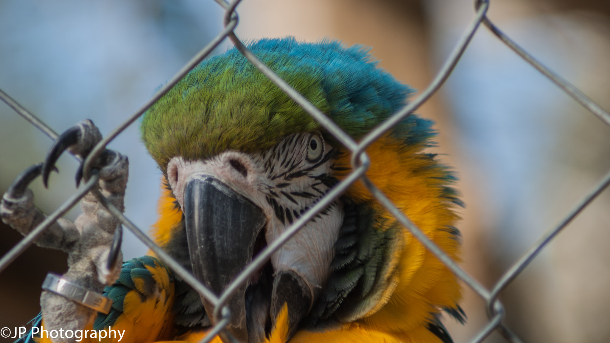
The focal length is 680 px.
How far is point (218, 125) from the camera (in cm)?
21.3
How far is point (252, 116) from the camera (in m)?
0.214
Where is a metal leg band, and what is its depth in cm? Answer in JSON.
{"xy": [77, 293], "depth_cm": 18.3}
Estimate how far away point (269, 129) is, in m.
0.217
